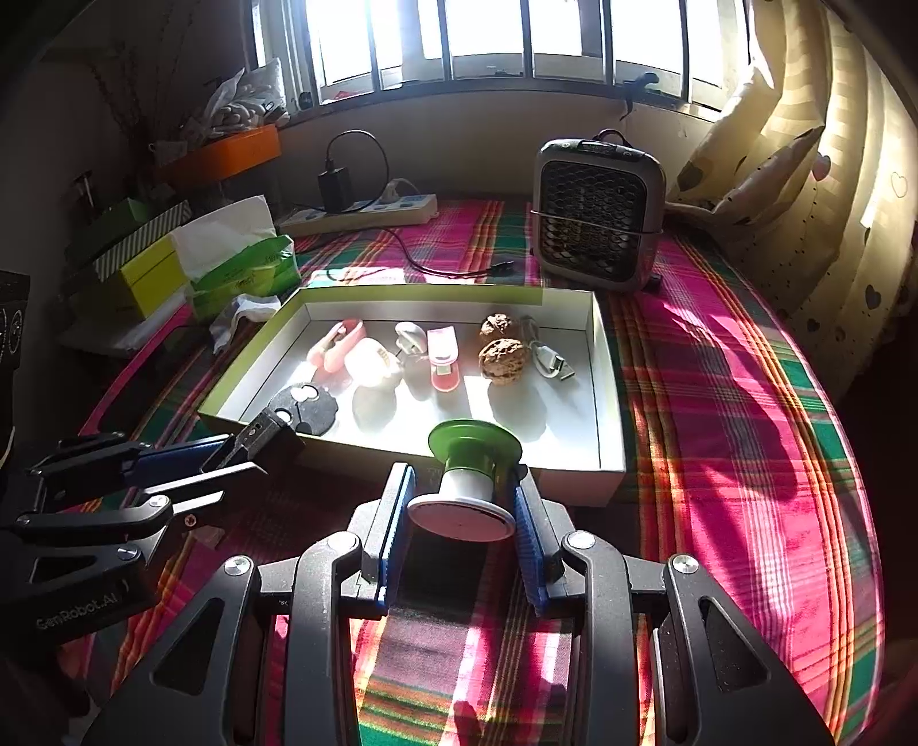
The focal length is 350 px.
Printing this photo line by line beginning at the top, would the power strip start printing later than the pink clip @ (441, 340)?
No

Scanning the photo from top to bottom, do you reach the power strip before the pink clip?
Yes

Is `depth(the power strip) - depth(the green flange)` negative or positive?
Positive

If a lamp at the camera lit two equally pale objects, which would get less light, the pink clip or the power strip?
The power strip

